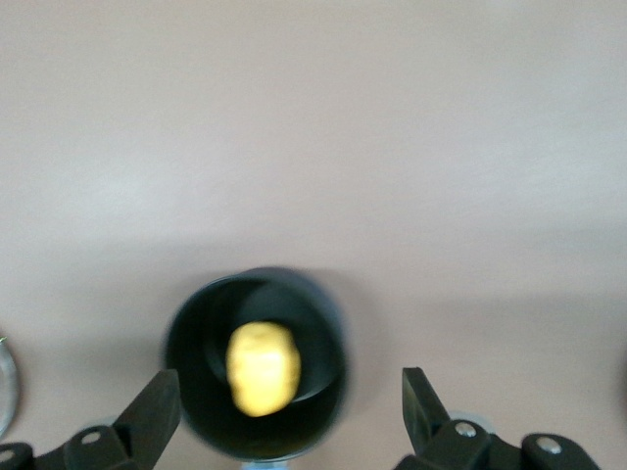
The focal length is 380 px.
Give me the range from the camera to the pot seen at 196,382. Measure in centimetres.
about 37.0 cm
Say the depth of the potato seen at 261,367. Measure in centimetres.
about 34.7 cm
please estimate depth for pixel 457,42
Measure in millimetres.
about 370 mm
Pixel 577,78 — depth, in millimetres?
about 359 mm
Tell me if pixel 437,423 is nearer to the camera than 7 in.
yep
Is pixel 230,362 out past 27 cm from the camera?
yep
